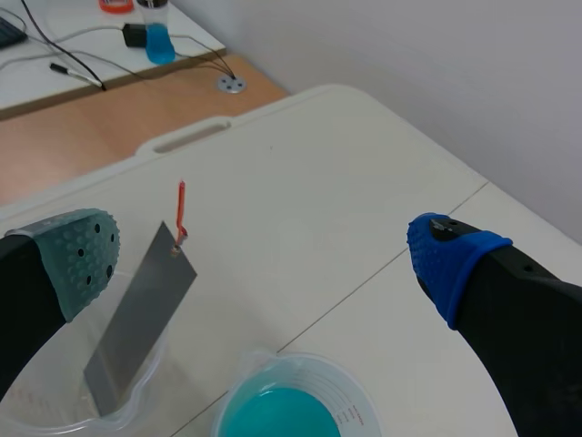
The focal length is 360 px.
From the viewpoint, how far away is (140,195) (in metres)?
0.37

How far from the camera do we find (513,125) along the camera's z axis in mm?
530

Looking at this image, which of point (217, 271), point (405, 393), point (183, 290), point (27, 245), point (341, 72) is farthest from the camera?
point (341, 72)

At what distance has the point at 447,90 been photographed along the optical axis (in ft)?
1.90

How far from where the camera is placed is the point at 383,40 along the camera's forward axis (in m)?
0.62

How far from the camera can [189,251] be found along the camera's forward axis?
0.34m

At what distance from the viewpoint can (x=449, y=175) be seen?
1.496 feet

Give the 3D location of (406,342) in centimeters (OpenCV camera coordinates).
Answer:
(9.7, 11.2, 31.4)

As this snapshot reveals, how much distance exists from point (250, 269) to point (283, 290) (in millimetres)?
38

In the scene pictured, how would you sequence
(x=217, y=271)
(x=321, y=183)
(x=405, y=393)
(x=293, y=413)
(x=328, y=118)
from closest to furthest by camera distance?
(x=293, y=413) → (x=405, y=393) → (x=217, y=271) → (x=321, y=183) → (x=328, y=118)

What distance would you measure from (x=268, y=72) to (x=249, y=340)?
75.7cm

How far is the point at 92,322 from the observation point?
0.29 m

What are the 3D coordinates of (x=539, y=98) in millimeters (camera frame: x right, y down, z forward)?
(338, -163, 488)

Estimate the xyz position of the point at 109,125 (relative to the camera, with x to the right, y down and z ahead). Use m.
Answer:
(-0.382, -0.186, 0.721)

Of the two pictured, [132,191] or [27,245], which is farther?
[132,191]

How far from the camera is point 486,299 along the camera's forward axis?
8.3 centimetres

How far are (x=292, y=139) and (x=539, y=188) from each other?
39.6 centimetres

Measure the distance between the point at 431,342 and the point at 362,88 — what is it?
0.53 meters

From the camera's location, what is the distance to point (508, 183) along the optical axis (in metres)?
0.58

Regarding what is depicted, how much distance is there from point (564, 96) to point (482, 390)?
40.2 centimetres

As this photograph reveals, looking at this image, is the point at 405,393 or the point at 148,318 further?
the point at 405,393

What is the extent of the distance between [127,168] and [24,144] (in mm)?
439

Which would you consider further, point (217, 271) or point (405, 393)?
point (217, 271)
